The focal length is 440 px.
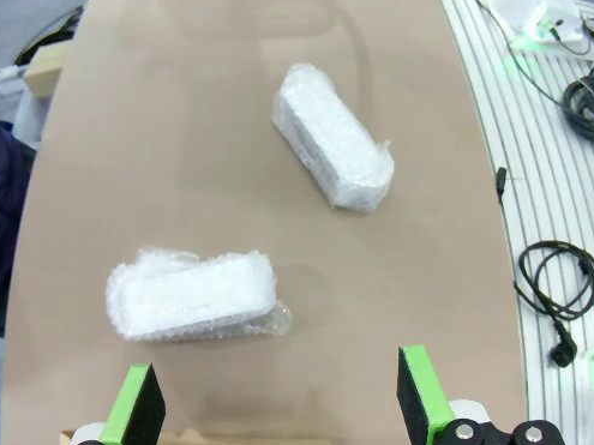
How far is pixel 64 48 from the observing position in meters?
1.481

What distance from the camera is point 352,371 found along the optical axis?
0.425 metres

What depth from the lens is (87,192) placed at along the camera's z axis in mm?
499

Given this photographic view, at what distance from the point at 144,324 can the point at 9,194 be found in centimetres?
41.1

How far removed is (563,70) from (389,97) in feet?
1.664

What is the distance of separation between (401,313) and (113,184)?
370mm

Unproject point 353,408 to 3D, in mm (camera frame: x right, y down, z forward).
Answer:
(59, 186, 410)

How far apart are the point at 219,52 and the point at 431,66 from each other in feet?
0.986

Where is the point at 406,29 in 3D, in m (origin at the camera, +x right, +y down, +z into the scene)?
(0.166, -0.292, 0.602)

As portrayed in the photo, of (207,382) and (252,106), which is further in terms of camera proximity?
(252,106)

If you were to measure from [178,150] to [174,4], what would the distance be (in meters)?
0.290

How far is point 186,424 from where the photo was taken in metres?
0.403

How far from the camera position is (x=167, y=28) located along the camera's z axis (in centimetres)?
60.4

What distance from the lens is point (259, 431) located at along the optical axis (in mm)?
401

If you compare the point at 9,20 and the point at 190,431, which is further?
the point at 9,20

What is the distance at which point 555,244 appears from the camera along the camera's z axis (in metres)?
0.606

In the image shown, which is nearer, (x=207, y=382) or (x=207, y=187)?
(x=207, y=382)

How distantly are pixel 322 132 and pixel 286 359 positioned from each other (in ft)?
0.768

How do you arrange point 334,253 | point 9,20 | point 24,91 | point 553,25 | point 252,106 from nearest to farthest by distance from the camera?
point 334,253 < point 252,106 < point 553,25 < point 24,91 < point 9,20

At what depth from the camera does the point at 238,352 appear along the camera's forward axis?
431 mm

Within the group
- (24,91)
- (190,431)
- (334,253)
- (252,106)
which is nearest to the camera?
(190,431)

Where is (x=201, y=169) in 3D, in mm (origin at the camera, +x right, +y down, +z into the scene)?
(-114, -64, 509)

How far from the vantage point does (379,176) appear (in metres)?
0.415
